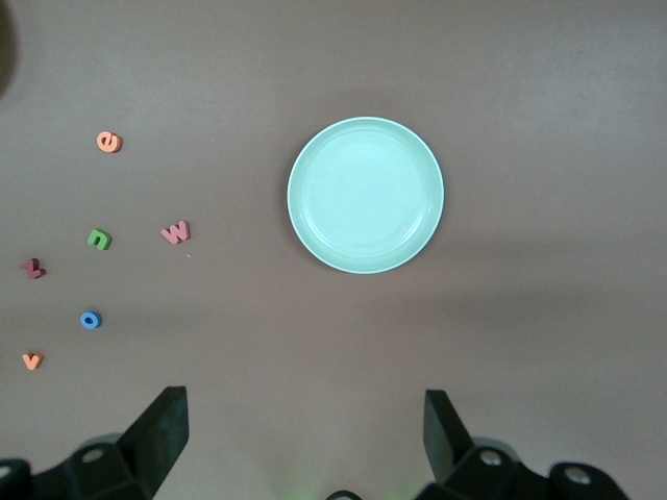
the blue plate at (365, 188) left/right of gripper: Right.
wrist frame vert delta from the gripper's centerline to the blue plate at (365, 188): Up: 10.0 centimeters.
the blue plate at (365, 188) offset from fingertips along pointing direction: 37.8 centimeters.
